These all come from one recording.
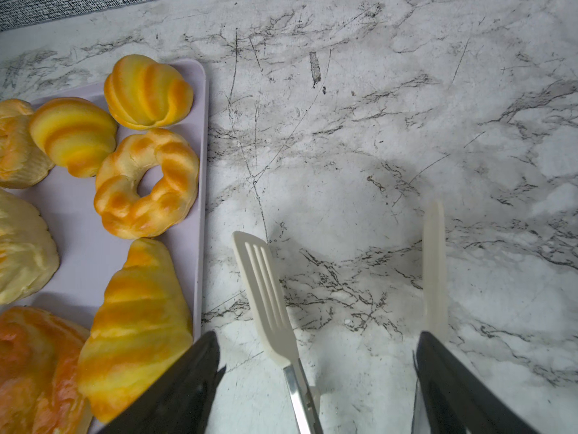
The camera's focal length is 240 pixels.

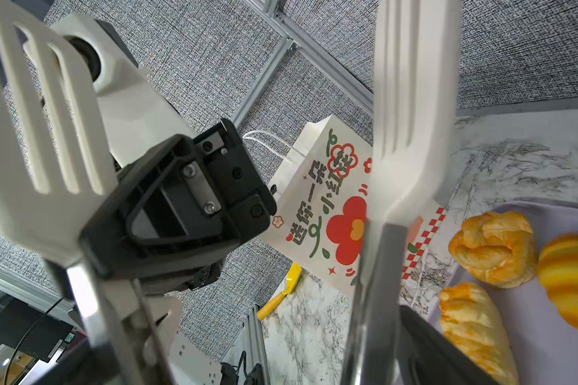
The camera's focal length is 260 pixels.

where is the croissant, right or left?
Right
